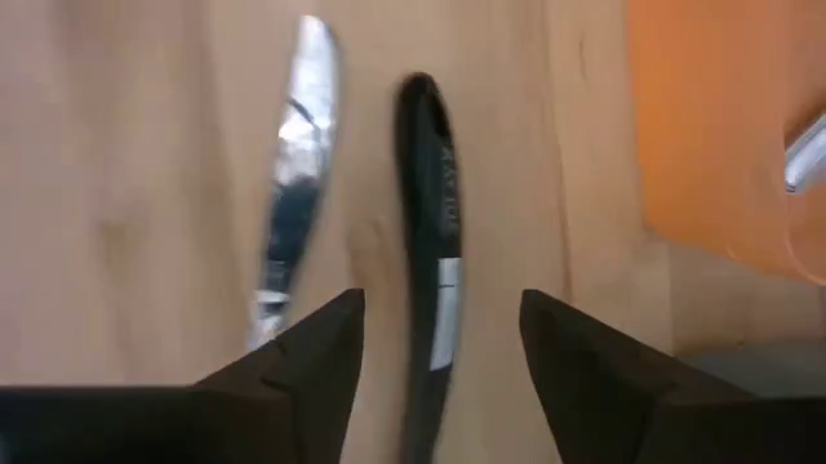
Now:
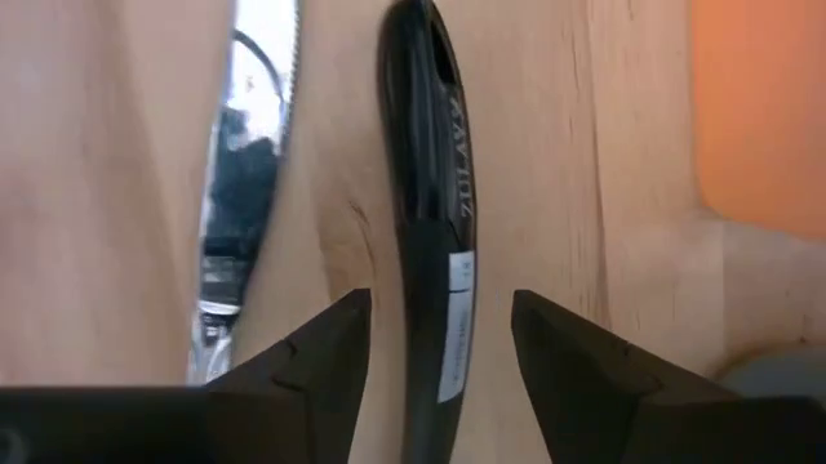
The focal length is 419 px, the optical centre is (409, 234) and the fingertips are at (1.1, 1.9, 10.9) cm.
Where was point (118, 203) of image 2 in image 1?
[203, 218]
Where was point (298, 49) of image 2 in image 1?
[335, 111]
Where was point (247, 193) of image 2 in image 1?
[292, 216]
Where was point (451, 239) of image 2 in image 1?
[440, 249]
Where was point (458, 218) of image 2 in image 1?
[447, 234]
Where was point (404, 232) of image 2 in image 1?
[410, 241]
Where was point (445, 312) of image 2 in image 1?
[436, 303]
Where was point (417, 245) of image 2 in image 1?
[419, 250]
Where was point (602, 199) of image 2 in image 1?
[566, 218]
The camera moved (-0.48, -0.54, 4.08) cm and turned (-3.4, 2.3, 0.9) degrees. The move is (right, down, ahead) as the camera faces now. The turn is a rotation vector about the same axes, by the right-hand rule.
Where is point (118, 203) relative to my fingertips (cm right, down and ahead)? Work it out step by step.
Same point in image 1: (203, 218)
Lens distortion: small
Corrected for the turn = (203, 218) rotated by (3.4, -2.3, -0.9) degrees = (180, 196)
Parallax in x = 180 − 118 = 62 px
Pixels from centre = 180 − 409 = -229 px
Depth = (focal length × move right − pixels from centre × move ahead) / parallax = (419 × (-0.48) − (-229) × 4.08) / 62 = (-201.12 − (-934.32)) / 62 = 733.2 / 62 = 11.8 cm
Right of the camera = (x − centre x) × depth / focal length = (118 − 409) × 11.8 / 419 = -8.2 cm
Down from the camera = (y − centre y) × depth / focal length = (203 − 234) × 11.8 / 419 = -0.9 cm
From the fingertips = (right, down, depth) − fingertips = (-8.2, -0.9, 11.8) − (1.1, 1.9, 10.9) = (-9.3, -2.8, 0.9) cm
Would the fingertips close on that exact spot? no
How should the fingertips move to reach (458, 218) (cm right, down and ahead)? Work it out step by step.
Same point in image 1: (447, 234)
Lens distortion: small
Corrected for the turn = (447, 234) rotated by (3.4, -2.3, -0.9) degrees = (430, 209)
Parallax in x = 430 − 458 = -28 px
Pixels from centre = 430 − 409 = 21 px
Depth = (focal length × move right − pixels from centre × move ahead) / parallax = (419 × (-0.48) − 21 × 4.08) / (-28) = (-201.12 − 85.68) / (-28) = -286.8 / (-28) = 10.2 cm
Right of the camera = (x − centre x) × depth / focal length = (458 − 409) × 10.2 / 419 = 1.2 cm
Down from the camera = (y − centre y) × depth / focal length = (218 − 234) × 10.2 / 419 = -0.4 cm
From the fingertips = (right, down, depth) − fingertips = (1.2, -0.4, 10.2) − (1.1, 1.9, 10.9) = (0.1, -2.3, -0.7) cm
Would the fingertips close on that exact spot? no
